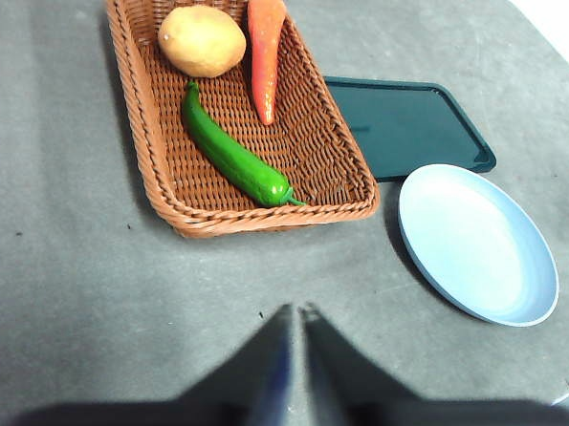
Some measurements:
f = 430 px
**how about the yellow-brown potato @ x=203, y=40, up or down from the gripper axis in the gripper cam?**
Shift up, then it points at the yellow-brown potato @ x=203, y=40.

**How big is the sideways gap from the hand to the yellow-brown potato @ x=203, y=40, and which way? Round it.**
0.09 meters left, more or less.

**With 0.2 meters more along my pointing direction, would I still be short of the yellow-brown potato @ x=203, y=40? Reply YES or NO.**
YES

**Estimate how far the brown wicker basket @ x=151, y=143 sits to the left or right of the gripper tips. Round it.**
0.11 meters left or so.

**To grab the glossy green pepper @ x=231, y=151, do I steer left or right?**
It's left for the glossy green pepper @ x=231, y=151.

**What is the fingertip distance to the orange carrot @ x=265, y=55? Round it.**
Estimated at 0.37 meters.

**Compute the distance along the gripper's forward axis from the finger tips to the brown wicker basket @ x=151, y=143. Round it.**
The brown wicker basket @ x=151, y=143: 0.21 meters.

